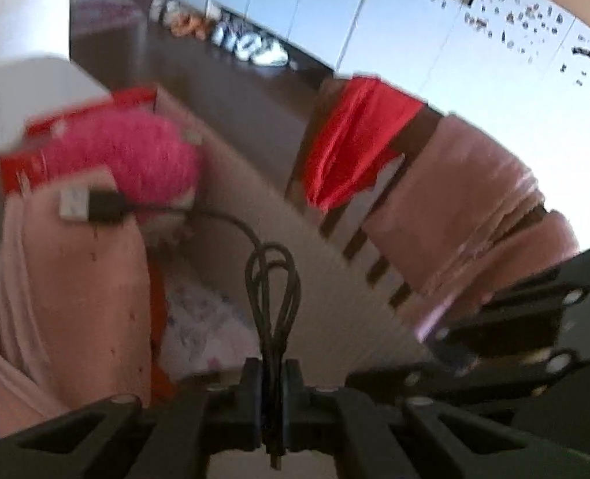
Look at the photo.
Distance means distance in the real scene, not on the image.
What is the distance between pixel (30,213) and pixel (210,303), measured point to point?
Around 0.135m.
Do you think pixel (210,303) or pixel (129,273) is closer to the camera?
Pixel (129,273).
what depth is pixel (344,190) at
Around 0.596m.
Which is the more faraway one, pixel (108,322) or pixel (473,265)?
Pixel (473,265).
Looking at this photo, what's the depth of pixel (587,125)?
Around 1.306m.
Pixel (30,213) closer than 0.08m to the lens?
No.
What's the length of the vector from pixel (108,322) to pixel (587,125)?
Around 1.708m.
